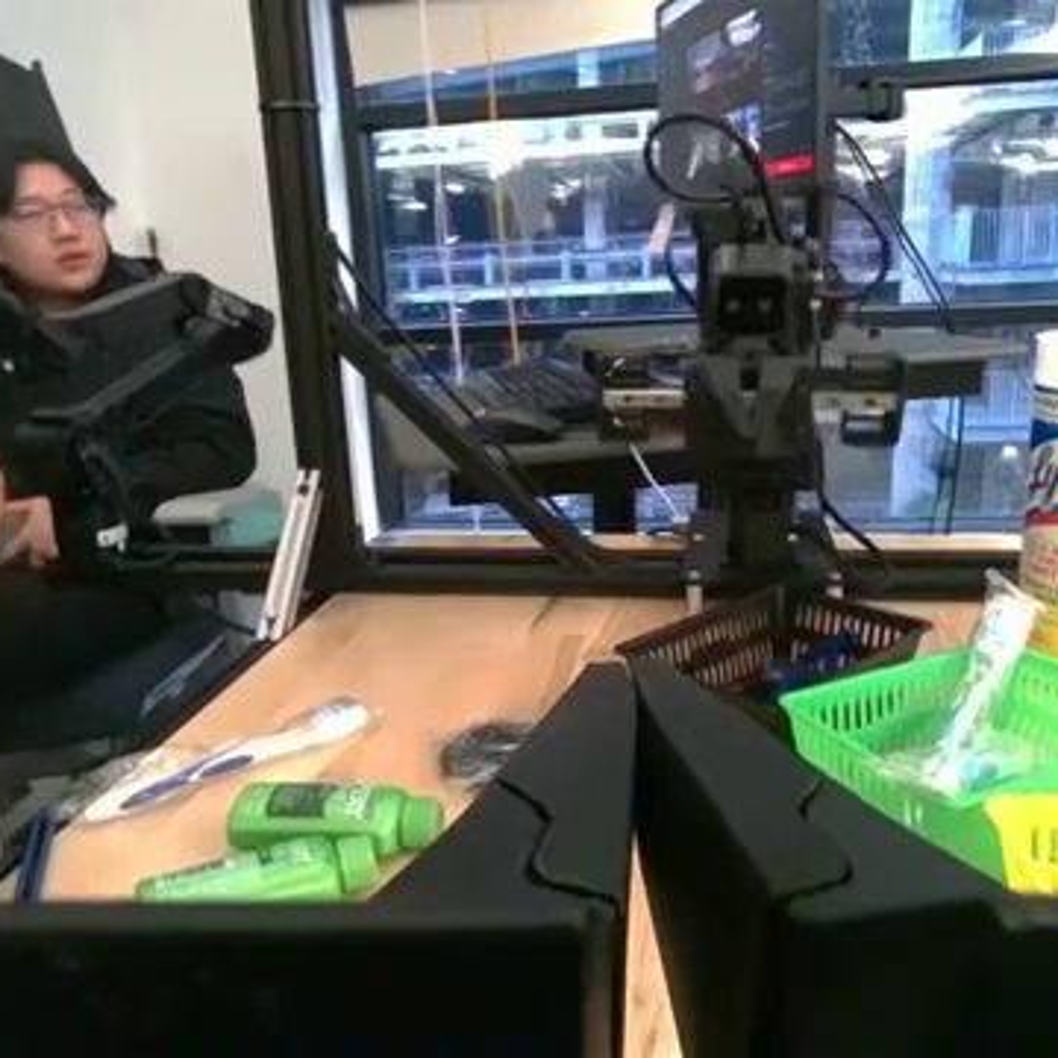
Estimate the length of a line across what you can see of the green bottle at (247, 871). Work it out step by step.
Physical size ≈ 9.4 cm
Edge pixels: (153, 877), (376, 865)
Size in the image = √((376 - 153)² + (877 - 865)²) = 223 px
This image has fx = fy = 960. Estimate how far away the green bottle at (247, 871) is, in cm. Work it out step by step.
Distance from the camera = focal length · physical size / size in the image = 960 · 9.4 / 223 = 40.5 cm
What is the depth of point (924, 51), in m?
3.252
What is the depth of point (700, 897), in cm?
7.4
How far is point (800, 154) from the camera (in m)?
1.202
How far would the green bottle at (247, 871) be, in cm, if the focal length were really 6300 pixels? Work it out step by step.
Distance from the camera = focal length · physical size / size in the image = 6300 · 9.4 / 223 = 265.6 cm
